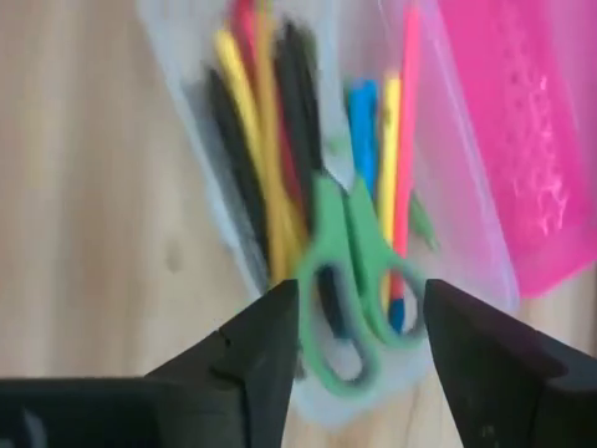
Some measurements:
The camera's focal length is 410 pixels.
How far do the arm's fingertips sit from the scissors at (350, 249) in centimeters?
7.6 cm

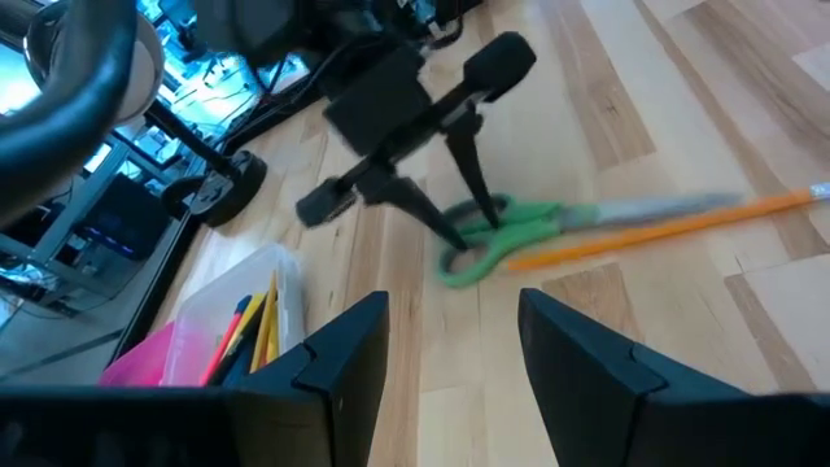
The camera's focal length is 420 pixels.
How far do the arm's fingertips sit from the scissors in centimeters?
19.3 cm

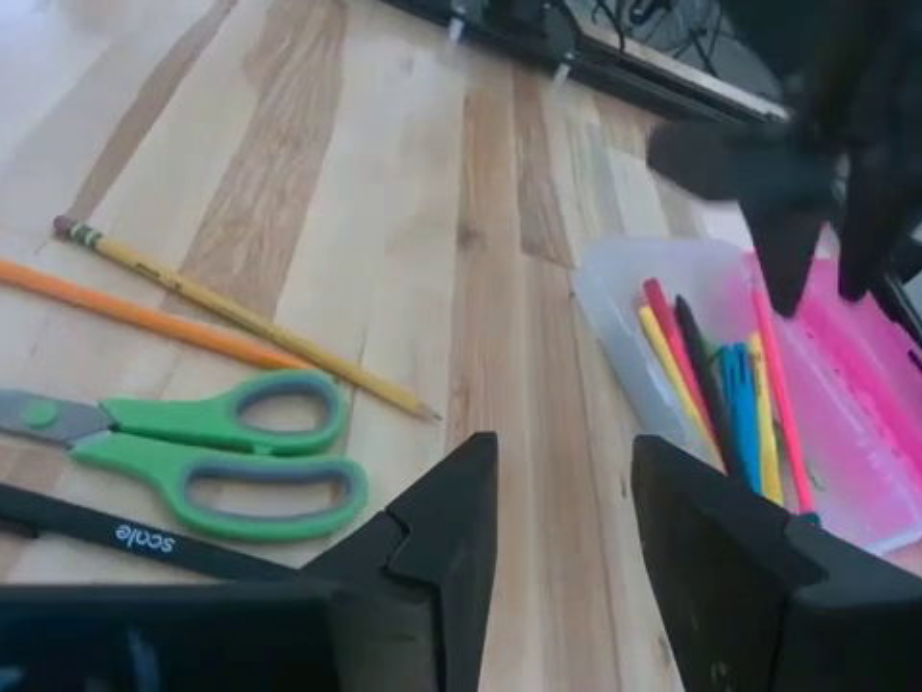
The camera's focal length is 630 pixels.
How far do the arm's fingertips sit from the black pen at (22, 512) in centimeters?
19.2 cm

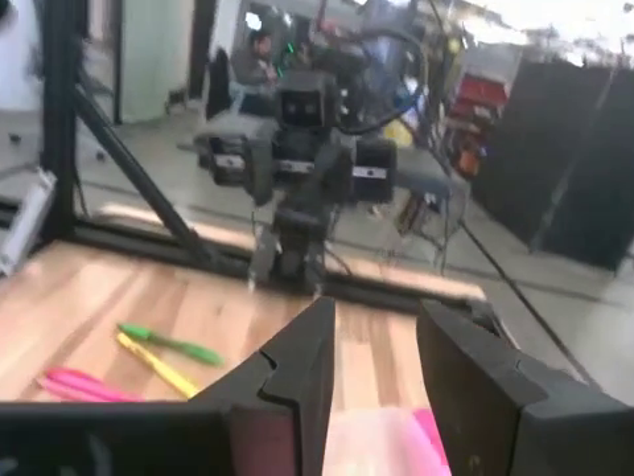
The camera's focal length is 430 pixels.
How far do the arm's fingertips sit from the yellow pencil in centimeters?
43.1 cm

